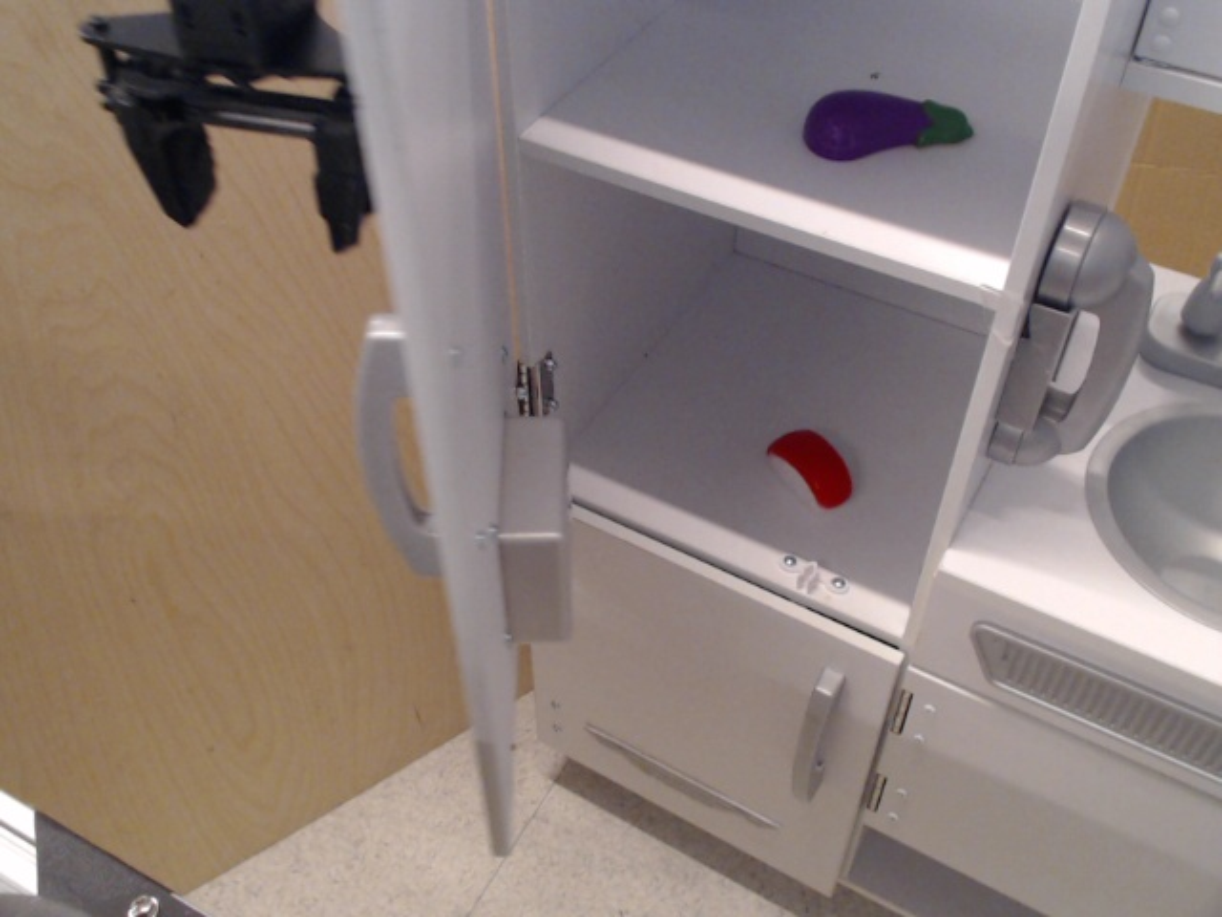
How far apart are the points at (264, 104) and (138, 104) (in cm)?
3.9
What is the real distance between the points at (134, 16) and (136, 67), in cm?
1.7
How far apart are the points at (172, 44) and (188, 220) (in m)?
0.065
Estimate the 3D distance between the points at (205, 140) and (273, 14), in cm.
7.1
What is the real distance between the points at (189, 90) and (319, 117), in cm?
4.6
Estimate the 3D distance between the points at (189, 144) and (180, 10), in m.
0.061
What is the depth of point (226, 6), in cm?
34.0
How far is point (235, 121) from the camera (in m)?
0.378
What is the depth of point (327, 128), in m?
0.361
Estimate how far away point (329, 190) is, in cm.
37.8
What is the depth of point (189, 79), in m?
0.381
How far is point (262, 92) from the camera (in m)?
0.377
